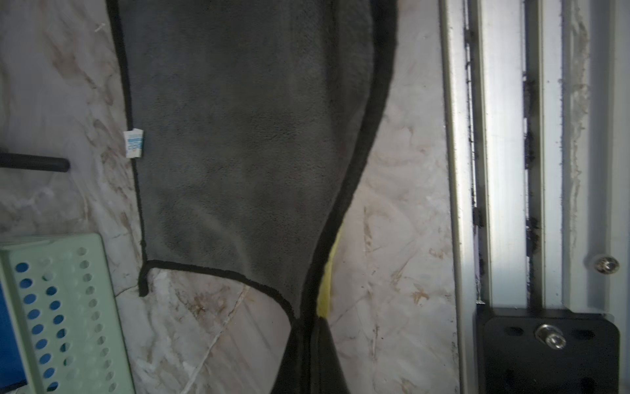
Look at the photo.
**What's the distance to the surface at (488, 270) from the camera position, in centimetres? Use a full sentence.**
The photo places the surface at (488, 270) at a depth of 15.4cm.

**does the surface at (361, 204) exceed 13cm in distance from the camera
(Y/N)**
Y

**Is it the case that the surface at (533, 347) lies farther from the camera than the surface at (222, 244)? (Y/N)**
N

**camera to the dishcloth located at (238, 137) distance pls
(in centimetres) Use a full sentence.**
Relative to the camera, the dishcloth located at (238, 137) sits at a depth of 19.3cm.

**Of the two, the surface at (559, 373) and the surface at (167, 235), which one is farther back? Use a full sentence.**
Given the surface at (559, 373) and the surface at (167, 235), the farther one from the lens is the surface at (167, 235).

